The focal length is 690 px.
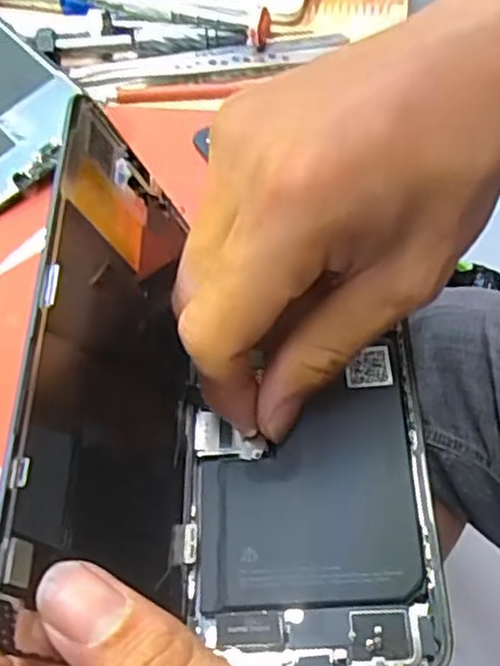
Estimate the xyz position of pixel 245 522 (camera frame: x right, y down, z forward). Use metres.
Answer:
(-0.001, 0.059, 0.208)

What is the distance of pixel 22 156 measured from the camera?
0.30m

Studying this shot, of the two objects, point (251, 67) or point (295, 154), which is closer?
point (295, 154)

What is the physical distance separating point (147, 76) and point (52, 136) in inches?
2.43

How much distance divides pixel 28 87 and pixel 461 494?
0.39 metres

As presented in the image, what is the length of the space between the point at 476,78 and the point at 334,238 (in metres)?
0.06

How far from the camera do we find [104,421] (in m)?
0.22

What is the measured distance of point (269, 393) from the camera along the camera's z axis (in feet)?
0.69

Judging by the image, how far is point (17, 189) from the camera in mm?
297

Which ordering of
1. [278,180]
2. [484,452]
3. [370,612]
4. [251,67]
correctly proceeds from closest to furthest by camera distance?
[278,180]
[370,612]
[251,67]
[484,452]

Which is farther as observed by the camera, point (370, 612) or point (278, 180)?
point (370, 612)

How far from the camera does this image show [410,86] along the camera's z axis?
0.602 feet

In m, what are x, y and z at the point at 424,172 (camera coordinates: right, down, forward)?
(0.044, -0.039, 0.177)

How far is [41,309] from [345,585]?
0.374 ft

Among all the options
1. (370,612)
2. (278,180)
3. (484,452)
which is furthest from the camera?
(484,452)

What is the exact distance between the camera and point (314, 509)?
20.8 cm

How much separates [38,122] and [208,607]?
8.65 inches

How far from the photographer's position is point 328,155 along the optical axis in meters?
0.17

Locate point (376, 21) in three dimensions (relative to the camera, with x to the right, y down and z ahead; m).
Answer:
(0.065, -0.154, 0.372)

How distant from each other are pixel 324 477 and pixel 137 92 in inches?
8.42

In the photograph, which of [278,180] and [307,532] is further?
[307,532]

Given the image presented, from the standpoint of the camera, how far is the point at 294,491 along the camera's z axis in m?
0.21

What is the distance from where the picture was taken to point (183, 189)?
312 mm
